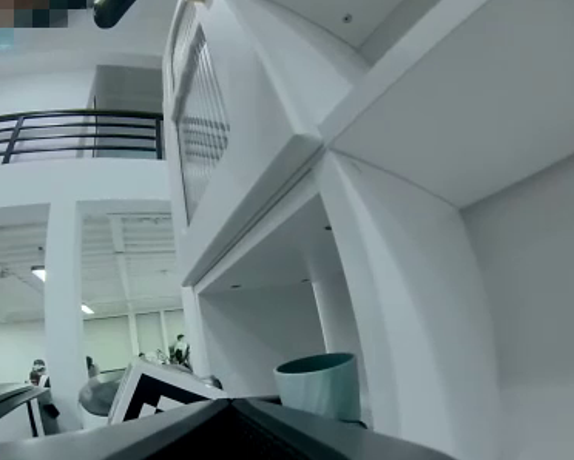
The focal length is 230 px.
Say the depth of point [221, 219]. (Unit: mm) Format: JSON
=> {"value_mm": 187}
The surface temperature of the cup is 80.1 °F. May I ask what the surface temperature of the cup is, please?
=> 80.1 °F
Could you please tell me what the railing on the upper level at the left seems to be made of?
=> The railing seems to be made of metal.
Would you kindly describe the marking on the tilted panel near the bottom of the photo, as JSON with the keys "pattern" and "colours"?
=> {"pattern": "blocky, square-edged marker", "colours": ["black", "white"]}
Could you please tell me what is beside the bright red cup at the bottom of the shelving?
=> The cup is actually a pale blue-green rather than bright red, and a white shelf panel stands beside it.
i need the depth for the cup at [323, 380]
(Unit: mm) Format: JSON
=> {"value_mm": 161}
